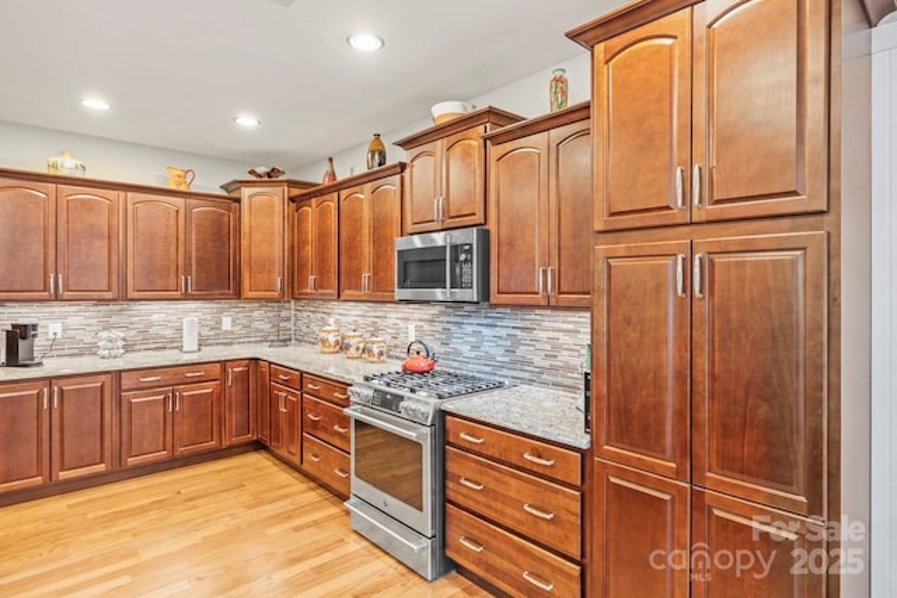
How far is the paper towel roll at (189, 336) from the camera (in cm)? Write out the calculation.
Edge pixels: (190, 316), (190, 352)
Real size ~ 31.9 cm
Size in the image = 352 - 316 = 36 px
Focal length ~ 500 px
Depth = focal length * real size / size in the image = 500 * 31.9 / 36 = 443.1 cm
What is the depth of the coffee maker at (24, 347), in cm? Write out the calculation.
Edge pixels: (22, 322), (22, 366)
Real size ~ 31.5 cm
Size in the image = 366 - 322 = 44 px
Depth = focal length * real size / size in the image = 500 * 31.5 / 44 = 358.0 cm
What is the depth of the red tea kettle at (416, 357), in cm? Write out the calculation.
Edge pixels: (402, 364), (436, 364)
Real size ~ 21.6 cm
Size in the image = 436 - 402 = 34 px
Depth = focal length * real size / size in the image = 500 * 21.6 / 34 = 317.6 cm
